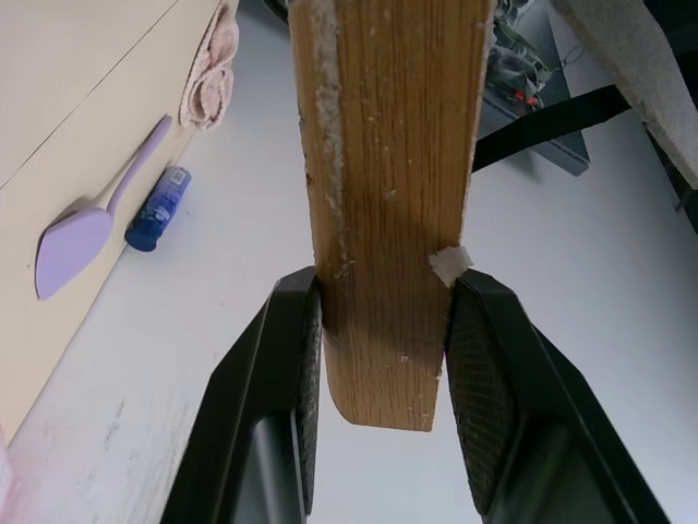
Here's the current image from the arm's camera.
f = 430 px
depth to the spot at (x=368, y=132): 70 mm
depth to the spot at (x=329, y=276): 87 mm
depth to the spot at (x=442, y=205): 76 mm
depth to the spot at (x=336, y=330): 95 mm
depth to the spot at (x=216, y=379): 65 mm
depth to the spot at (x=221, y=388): 64 mm
